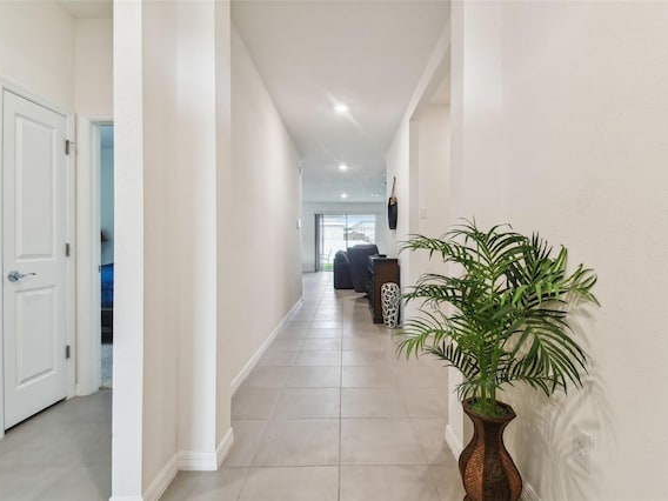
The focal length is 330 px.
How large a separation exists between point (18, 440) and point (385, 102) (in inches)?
160

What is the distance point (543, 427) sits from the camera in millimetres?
1273

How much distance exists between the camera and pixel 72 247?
2479mm

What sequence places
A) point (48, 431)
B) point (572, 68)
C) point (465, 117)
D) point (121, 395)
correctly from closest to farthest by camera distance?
point (572, 68) < point (121, 395) < point (465, 117) < point (48, 431)

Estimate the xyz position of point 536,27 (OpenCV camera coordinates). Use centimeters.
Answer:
(82, -90, 132)

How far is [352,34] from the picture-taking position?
8.28 ft

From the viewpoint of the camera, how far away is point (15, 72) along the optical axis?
6.83 ft

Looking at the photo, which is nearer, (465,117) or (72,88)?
(465,117)

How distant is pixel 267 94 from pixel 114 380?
10.1 feet

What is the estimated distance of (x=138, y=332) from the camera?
136cm

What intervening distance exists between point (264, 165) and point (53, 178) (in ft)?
5.51

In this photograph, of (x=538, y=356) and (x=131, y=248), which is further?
(x=131, y=248)

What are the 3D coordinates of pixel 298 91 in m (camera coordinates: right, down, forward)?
(-0.37, -1.68, 3.50)

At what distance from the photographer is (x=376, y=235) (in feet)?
41.6

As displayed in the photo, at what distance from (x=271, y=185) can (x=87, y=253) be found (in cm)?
183

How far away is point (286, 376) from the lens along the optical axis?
2.77m

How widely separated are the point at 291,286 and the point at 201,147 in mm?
3575

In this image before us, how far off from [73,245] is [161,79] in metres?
1.67

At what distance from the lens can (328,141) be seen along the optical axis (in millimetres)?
5211

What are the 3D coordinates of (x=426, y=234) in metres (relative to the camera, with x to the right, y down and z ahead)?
(1.08, -0.19, 3.84)

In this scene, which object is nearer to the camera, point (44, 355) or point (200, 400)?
point (200, 400)

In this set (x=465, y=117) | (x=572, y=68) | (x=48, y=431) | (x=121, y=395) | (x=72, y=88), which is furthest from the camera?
(x=72, y=88)

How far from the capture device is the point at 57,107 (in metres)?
2.36
